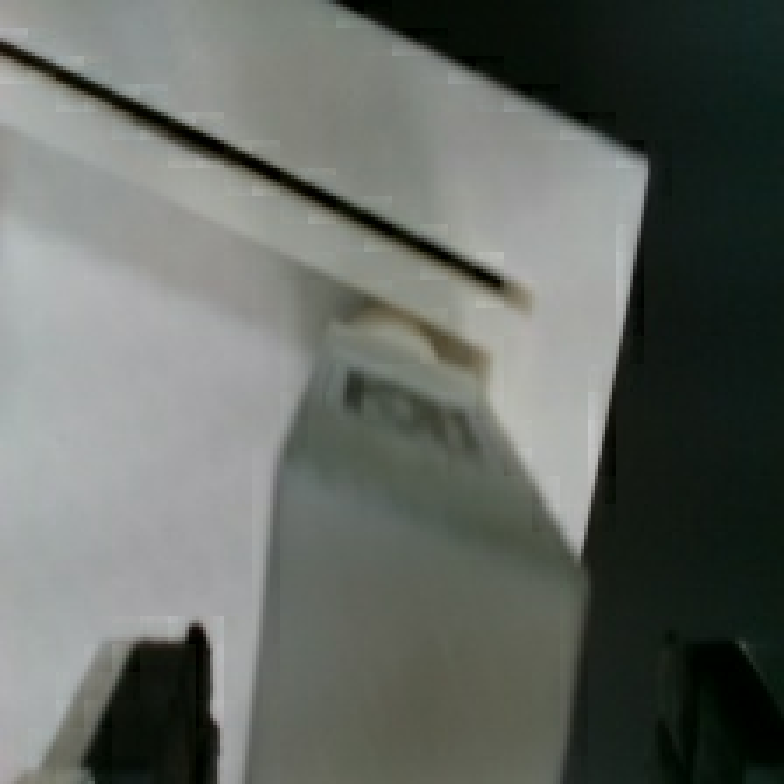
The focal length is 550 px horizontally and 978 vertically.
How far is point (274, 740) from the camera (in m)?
0.062
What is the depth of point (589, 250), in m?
0.119
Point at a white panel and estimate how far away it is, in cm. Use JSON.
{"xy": [211, 386], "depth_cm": 14.3}
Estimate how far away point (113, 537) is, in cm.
14.6
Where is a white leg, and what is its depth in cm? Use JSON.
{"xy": [421, 526], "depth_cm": 6.0}
